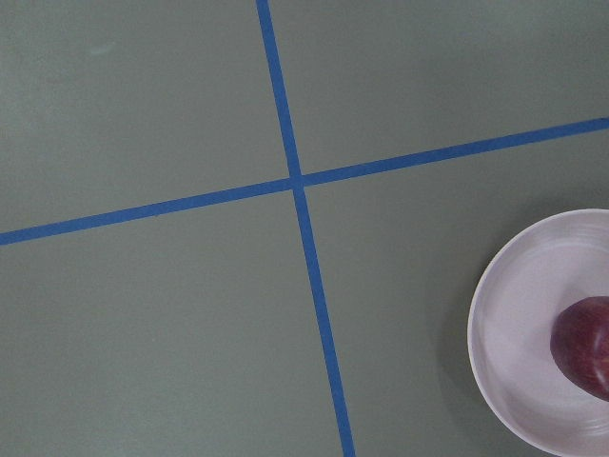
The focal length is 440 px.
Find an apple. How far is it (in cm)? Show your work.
Pixel: (585, 346)
Opposite edges: (579, 301), (579, 387)
Apparent size = 387 − 301 = 86 px
Physical size ≈ 6.4 cm
Depth = focal length × physical size ÷ apparent size = 440 × 6.4 ÷ 86 = 32.7 cm
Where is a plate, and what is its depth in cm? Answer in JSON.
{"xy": [514, 333], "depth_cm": 37.0}
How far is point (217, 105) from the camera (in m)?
0.378
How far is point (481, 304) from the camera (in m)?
0.363
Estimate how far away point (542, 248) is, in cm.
36.8
